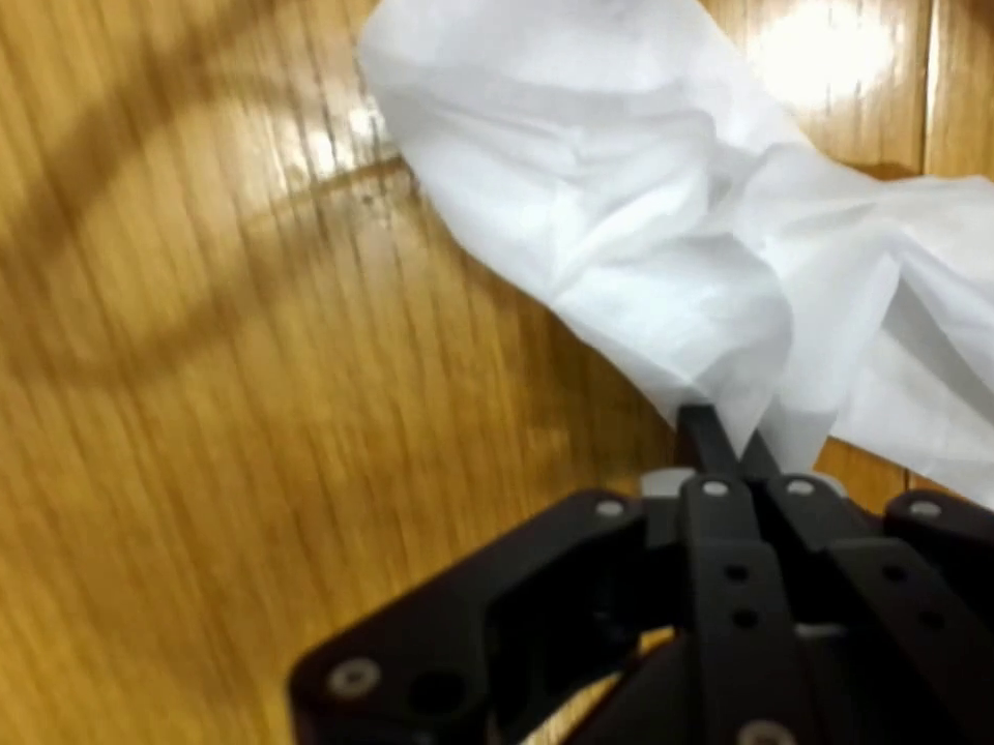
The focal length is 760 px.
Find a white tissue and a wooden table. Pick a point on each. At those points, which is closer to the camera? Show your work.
White tissue: pixel (651, 207), depth ≈ 15.5 cm
Wooden table: pixel (215, 517), depth ≈ 19.2 cm
Depths: 15.5 < 19.2
Closer: white tissue
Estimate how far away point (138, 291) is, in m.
0.169
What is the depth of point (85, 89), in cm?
15.3
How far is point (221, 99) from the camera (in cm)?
15.5
